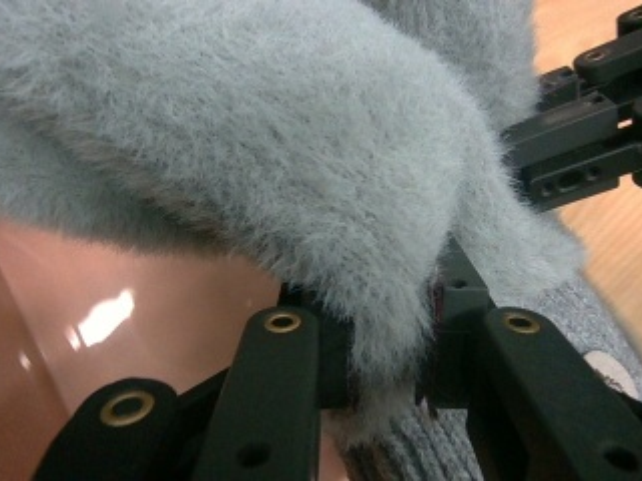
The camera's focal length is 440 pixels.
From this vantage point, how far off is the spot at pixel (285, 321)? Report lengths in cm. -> 7.4 centimeters.
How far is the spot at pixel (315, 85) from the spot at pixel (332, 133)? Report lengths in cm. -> 0.9 centimeters.
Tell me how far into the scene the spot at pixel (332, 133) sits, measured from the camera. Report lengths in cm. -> 7.5 centimeters.
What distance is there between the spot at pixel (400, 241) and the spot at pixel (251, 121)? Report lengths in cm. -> 3.3 centimeters.
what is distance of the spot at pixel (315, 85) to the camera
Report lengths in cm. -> 7.5 centimeters.
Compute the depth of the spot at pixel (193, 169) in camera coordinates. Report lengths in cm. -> 7.4 centimeters.
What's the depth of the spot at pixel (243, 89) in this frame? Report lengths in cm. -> 7.3 centimeters.
